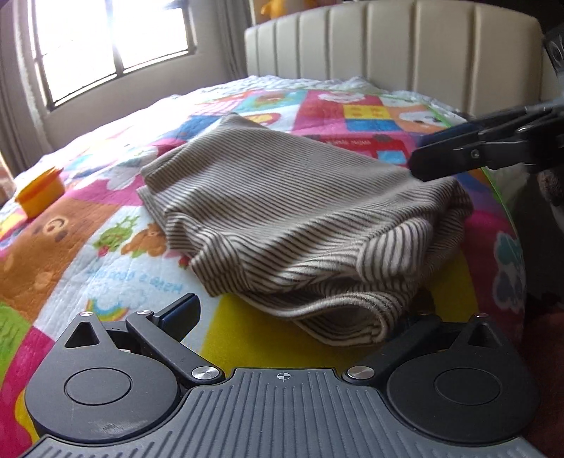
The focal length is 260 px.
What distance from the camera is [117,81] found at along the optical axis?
154.2 cm

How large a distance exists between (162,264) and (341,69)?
0.919 m

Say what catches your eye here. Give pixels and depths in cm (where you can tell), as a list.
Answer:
- orange tub (41, 192)
- padded headboard (388, 46): 60.7 cm
- striped garment (293, 226): 16.2 cm

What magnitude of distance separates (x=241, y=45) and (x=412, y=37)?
1.781m

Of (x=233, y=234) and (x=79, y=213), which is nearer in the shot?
(x=233, y=234)

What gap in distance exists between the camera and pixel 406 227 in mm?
134

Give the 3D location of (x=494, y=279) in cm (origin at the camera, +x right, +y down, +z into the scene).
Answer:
(17.4, 3.8, 16.2)

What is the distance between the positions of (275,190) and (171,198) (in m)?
0.097

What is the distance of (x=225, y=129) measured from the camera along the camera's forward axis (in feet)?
0.941

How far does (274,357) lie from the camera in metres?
0.141

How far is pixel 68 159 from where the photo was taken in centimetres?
65.5

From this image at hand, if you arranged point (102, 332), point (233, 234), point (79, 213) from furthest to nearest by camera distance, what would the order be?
point (79, 213) → point (233, 234) → point (102, 332)

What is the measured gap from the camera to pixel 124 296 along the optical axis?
180 mm

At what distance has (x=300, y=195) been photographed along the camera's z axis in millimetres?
207

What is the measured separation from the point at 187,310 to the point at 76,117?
7.527 ft

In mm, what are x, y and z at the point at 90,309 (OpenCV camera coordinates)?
(-159, 63, 170)

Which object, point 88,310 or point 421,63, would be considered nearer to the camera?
point 88,310

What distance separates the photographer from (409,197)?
176mm
